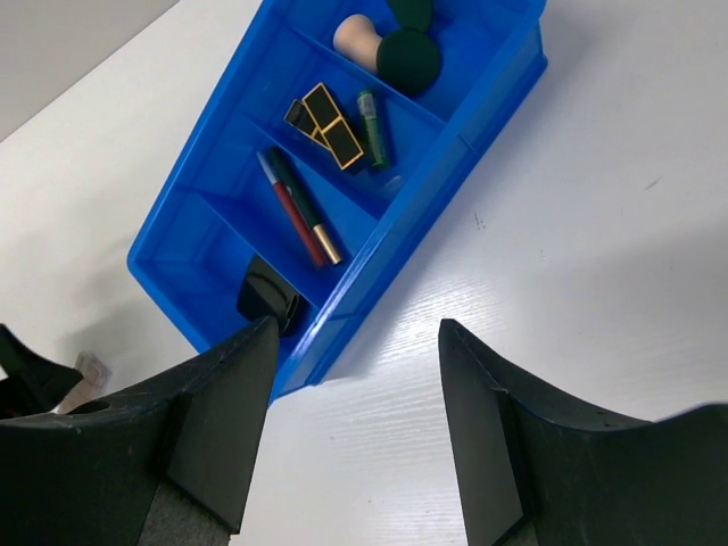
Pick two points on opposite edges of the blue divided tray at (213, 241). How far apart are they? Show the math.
Actual size ~ 20.5 cm
Edges: (226, 71), (434, 220)
Size in pixels = sqrt((434 - 226)**2 + (220 - 71)**2) = 256 px
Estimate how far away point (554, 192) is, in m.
0.331
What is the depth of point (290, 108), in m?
0.397
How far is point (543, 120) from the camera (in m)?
0.336
